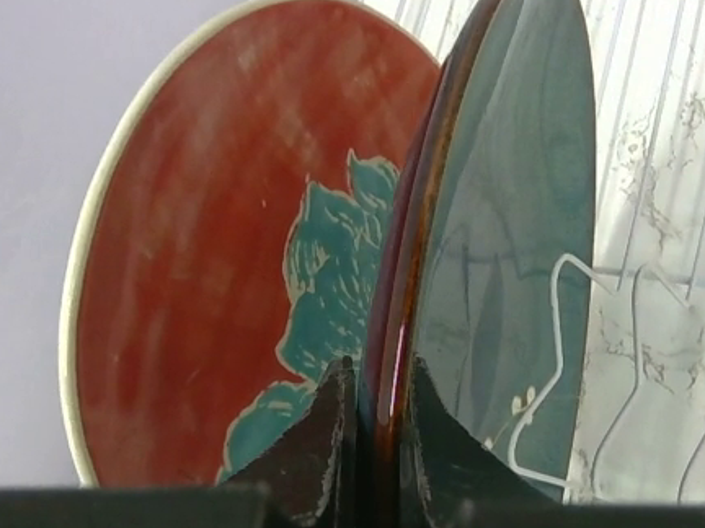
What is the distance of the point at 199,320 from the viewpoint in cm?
20.0

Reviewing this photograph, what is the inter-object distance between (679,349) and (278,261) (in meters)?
0.18

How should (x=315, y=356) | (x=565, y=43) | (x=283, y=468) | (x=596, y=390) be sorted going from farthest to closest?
(x=596, y=390), (x=315, y=356), (x=565, y=43), (x=283, y=468)

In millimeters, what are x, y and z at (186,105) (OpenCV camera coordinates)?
(-45, -43, 178)

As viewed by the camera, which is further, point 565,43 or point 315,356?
point 315,356

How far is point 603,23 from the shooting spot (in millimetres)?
353

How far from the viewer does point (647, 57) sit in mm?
332

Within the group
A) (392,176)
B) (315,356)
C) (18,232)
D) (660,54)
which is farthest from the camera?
(18,232)

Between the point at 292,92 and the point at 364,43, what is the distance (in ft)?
0.12

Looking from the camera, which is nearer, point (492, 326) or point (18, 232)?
point (492, 326)

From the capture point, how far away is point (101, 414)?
166 millimetres

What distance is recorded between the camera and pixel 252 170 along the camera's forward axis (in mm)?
211

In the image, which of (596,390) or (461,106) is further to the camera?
(596,390)

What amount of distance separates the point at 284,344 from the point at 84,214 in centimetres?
9.6

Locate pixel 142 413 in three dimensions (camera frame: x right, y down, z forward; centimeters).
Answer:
(-5.8, 4.2, 18.0)

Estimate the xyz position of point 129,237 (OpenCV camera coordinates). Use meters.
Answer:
(-0.058, -0.007, 0.170)

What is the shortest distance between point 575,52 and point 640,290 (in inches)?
5.33

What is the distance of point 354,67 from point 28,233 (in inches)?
9.24

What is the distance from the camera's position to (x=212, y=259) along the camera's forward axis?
202 millimetres

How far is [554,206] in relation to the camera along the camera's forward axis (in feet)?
0.76

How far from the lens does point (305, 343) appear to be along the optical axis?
0.24 meters

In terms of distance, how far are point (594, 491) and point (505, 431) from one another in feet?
0.27

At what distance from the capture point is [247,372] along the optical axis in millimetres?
220
